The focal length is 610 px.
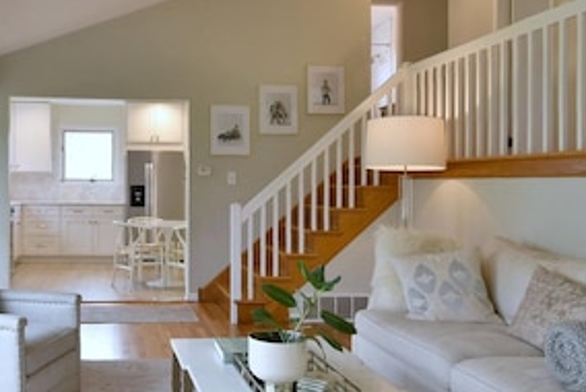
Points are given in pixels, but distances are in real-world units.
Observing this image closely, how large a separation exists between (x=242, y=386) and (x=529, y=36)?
3051 mm

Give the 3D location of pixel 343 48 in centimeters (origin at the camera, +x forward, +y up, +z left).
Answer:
(627, 149, -46)

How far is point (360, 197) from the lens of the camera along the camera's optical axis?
559cm

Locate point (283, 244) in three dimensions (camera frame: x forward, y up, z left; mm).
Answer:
(5743, -444, 127)

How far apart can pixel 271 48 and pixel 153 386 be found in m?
3.75

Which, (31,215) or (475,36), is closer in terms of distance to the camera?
(475,36)

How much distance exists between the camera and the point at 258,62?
6055 mm

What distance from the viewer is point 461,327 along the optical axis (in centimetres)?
325

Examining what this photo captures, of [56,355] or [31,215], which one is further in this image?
[31,215]

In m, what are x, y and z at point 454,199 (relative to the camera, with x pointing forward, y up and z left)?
(4.92, -0.01, -1.17)

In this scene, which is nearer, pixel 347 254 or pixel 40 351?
pixel 40 351

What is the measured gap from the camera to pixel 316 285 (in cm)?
213

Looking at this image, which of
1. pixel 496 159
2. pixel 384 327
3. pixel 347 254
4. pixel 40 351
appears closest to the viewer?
pixel 40 351

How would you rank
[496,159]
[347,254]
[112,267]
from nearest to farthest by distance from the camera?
[496,159] → [347,254] → [112,267]

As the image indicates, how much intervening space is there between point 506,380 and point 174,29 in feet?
14.7

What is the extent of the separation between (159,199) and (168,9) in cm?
276

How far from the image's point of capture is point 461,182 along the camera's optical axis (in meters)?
4.84

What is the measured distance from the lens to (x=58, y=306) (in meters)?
3.10

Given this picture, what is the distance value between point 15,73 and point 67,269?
2914 mm

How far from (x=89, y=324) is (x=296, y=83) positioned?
308 centimetres

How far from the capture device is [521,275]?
11.2 feet

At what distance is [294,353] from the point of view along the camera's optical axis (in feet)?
6.89

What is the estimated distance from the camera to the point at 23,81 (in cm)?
545
